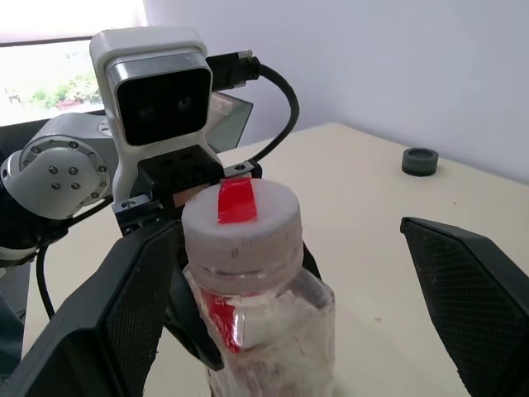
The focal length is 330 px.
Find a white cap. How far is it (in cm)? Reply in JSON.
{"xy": [246, 256], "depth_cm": 10.4}
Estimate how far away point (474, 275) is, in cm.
7.0
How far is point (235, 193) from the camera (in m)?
0.12
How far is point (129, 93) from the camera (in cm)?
13.4
